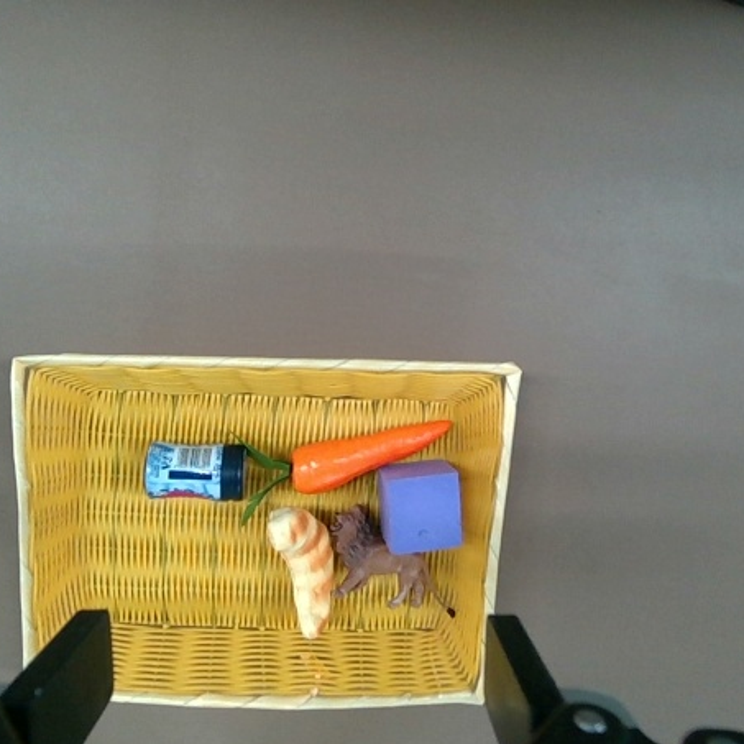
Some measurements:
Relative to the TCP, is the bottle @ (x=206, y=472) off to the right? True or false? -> False
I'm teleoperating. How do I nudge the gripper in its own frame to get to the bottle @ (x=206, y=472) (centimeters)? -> left: 9.9, down: 4.0, forward: 34.2
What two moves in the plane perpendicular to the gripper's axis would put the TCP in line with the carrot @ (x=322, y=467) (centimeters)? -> left: 0.6, down: 4.0
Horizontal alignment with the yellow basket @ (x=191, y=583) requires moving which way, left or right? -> left
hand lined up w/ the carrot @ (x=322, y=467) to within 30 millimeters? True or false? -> False
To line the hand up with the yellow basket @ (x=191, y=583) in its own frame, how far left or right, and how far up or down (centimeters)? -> left: 12.5, down: 15.4
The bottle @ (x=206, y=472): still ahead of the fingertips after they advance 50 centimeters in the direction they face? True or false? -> False
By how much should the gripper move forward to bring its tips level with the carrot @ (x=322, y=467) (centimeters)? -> 35.9
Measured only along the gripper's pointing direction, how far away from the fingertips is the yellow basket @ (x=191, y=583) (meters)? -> 0.392
